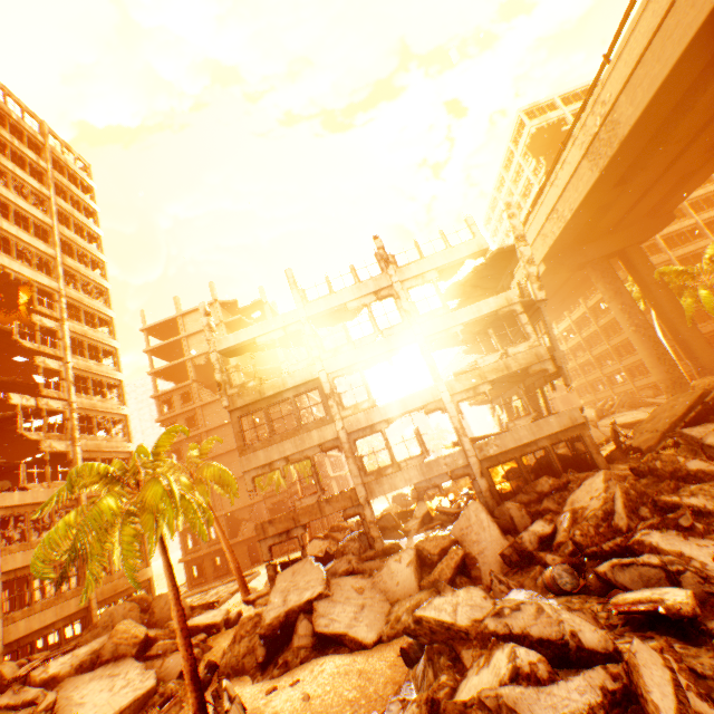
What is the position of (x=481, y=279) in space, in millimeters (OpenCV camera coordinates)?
(7295, -4547, 20938)

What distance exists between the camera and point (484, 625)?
5656 mm

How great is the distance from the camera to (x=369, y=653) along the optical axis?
9758 mm

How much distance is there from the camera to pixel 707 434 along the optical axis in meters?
10.4

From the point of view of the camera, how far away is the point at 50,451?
21422mm

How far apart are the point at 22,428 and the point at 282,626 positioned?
19164mm

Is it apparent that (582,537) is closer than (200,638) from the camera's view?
Yes

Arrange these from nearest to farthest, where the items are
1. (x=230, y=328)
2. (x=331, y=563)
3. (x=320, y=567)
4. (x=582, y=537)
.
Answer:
(x=582, y=537)
(x=320, y=567)
(x=331, y=563)
(x=230, y=328)

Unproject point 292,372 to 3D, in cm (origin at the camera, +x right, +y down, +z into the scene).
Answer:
(-317, 74, 1762)

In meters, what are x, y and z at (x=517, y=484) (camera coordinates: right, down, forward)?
(8.23, 6.56, 18.34)

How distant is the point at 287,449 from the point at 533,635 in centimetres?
1280

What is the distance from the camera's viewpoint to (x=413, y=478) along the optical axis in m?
15.5

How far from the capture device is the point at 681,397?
15.5m

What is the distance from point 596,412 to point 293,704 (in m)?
30.6

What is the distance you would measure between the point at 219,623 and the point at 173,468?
38.2ft

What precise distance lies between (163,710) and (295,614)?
521 centimetres

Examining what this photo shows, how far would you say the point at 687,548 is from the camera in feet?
23.1

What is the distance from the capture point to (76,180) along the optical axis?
34.7m

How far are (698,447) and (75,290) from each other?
37728mm

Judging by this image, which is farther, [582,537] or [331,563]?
[331,563]

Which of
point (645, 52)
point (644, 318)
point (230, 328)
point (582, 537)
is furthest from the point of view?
point (230, 328)

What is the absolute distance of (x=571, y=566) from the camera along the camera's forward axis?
8844mm

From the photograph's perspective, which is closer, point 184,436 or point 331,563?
point 331,563
